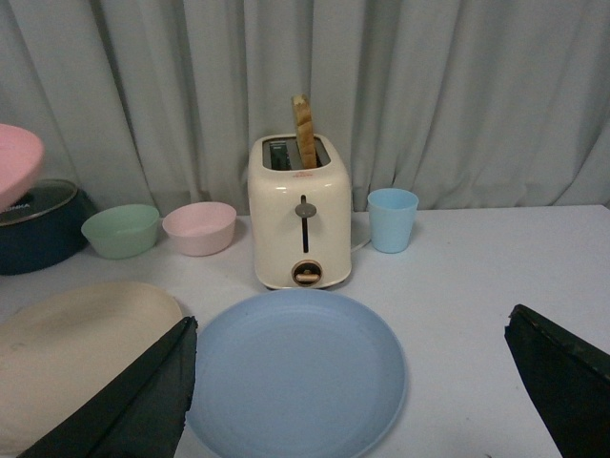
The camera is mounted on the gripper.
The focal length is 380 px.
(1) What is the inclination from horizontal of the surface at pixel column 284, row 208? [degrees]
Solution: roughly 85 degrees
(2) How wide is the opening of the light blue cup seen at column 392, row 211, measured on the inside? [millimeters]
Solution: roughly 74 mm
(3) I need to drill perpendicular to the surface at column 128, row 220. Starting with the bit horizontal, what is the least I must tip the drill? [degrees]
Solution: roughly 33 degrees
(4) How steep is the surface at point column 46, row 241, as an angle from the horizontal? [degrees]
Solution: roughly 86 degrees
